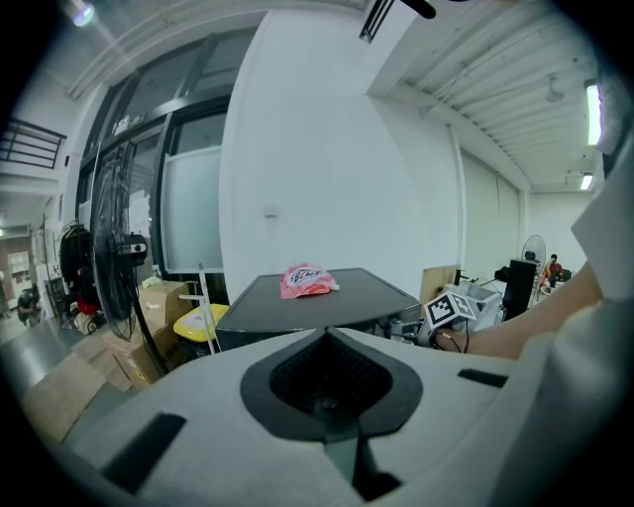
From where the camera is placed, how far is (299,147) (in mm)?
941

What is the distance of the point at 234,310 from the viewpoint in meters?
0.410

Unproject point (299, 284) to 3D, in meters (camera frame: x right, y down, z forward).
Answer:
(-0.081, 0.118, 0.554)

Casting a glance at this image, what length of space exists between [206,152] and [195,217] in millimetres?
649

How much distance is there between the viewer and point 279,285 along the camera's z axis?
0.628 meters

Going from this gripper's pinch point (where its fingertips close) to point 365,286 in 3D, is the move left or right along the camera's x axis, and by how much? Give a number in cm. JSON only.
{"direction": "right", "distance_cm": 16.3}

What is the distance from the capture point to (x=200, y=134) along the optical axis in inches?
42.71

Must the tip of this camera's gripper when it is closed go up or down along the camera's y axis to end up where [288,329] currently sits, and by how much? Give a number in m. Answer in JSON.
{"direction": "down", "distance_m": 0.126}

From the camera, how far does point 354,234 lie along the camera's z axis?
1.097 metres

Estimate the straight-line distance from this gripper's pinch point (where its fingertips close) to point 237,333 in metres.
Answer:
0.328

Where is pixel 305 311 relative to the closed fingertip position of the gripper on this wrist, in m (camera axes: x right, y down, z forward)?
(-0.052, 0.111, 0.296)

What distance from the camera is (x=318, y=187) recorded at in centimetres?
100.7

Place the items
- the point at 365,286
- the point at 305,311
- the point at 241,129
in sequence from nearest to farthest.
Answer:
the point at 305,311, the point at 365,286, the point at 241,129

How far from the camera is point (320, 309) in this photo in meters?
0.415

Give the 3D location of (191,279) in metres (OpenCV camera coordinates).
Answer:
(-1.332, 0.272, 1.249)

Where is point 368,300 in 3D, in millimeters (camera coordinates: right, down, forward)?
(147, 150, 451)

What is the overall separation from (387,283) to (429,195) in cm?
116.7

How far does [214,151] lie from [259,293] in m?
1.500

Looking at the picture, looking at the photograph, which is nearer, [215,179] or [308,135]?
[308,135]

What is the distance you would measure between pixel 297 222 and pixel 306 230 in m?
0.083

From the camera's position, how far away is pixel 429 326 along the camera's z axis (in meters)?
0.255

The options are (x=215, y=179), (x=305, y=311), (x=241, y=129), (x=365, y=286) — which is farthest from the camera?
(x=215, y=179)

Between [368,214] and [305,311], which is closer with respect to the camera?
[305,311]

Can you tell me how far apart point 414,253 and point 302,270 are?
109.8 cm

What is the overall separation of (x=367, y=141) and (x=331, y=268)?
1.063 meters

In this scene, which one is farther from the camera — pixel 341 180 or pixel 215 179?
pixel 215 179

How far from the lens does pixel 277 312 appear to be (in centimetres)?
40.5
